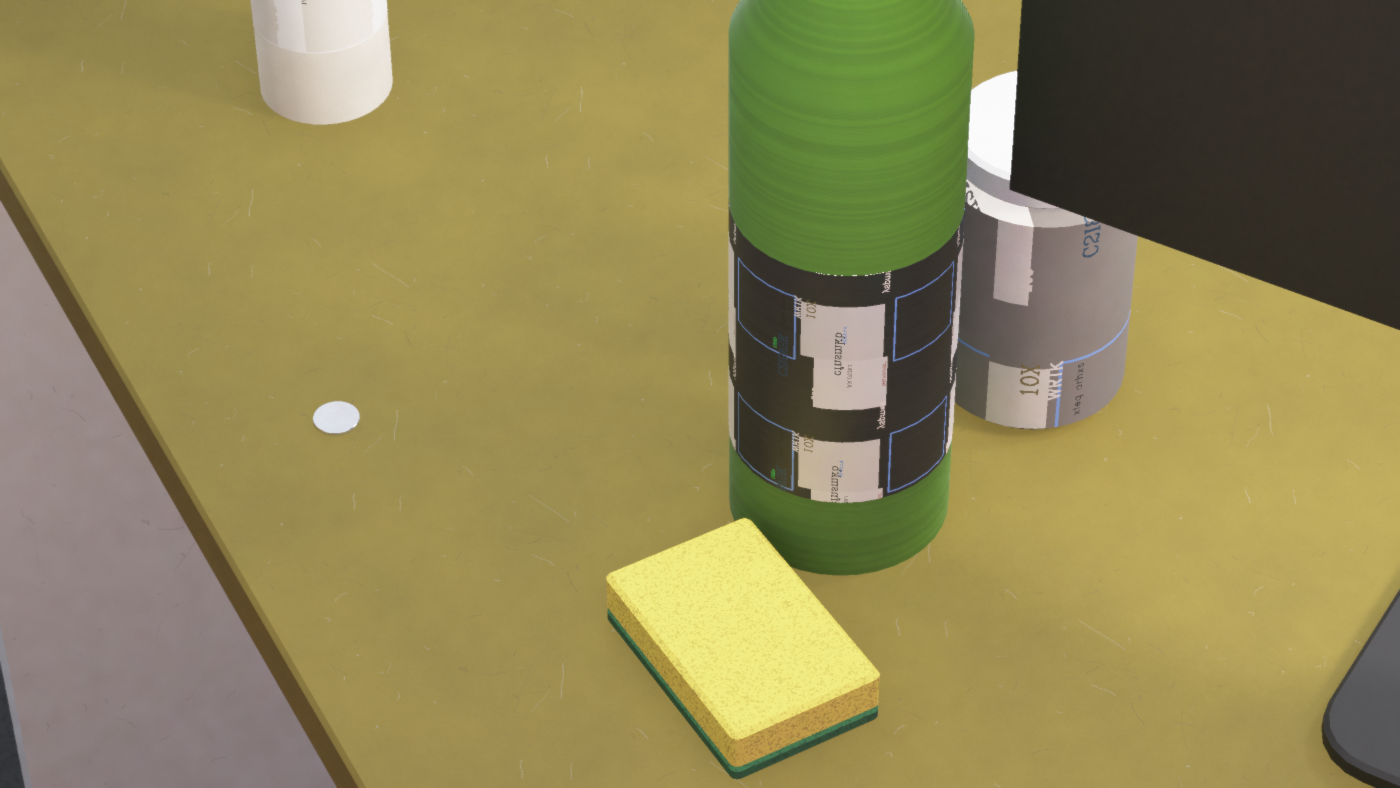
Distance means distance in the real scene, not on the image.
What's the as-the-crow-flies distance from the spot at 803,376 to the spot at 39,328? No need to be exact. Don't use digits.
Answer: two feet
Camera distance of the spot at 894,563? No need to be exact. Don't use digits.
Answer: five feet
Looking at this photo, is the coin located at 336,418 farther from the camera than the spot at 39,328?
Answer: no
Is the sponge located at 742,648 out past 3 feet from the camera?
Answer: yes
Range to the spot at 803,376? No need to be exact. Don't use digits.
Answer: five feet
